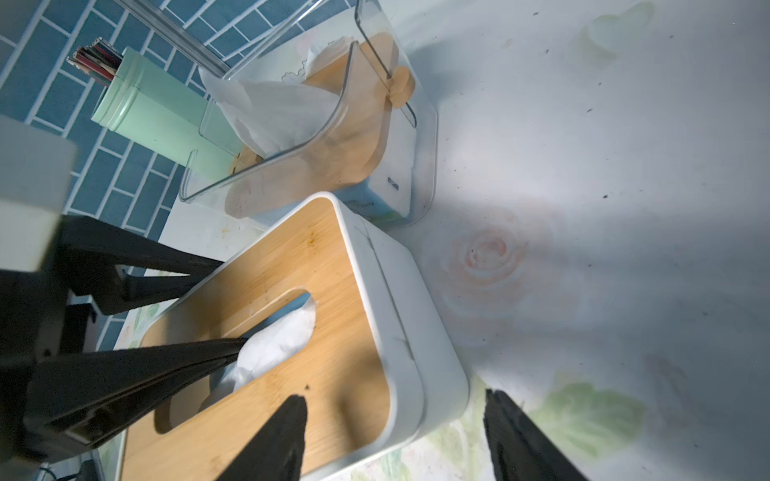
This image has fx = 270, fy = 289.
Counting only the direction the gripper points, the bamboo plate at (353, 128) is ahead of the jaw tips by 11 centimeters.
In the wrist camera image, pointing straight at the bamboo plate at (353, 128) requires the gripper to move up.
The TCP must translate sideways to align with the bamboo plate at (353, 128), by 2 centimeters left.
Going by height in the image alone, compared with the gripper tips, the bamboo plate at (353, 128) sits higher.
